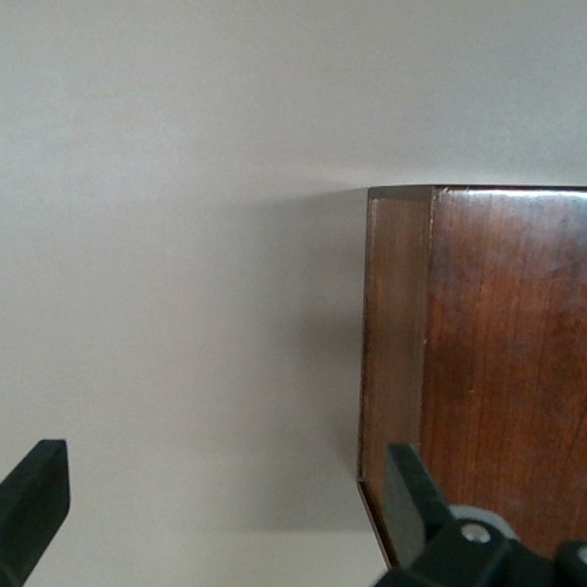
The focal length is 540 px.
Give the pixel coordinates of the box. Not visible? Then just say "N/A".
[547, 373]
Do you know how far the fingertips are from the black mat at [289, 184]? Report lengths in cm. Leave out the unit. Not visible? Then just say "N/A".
N/A
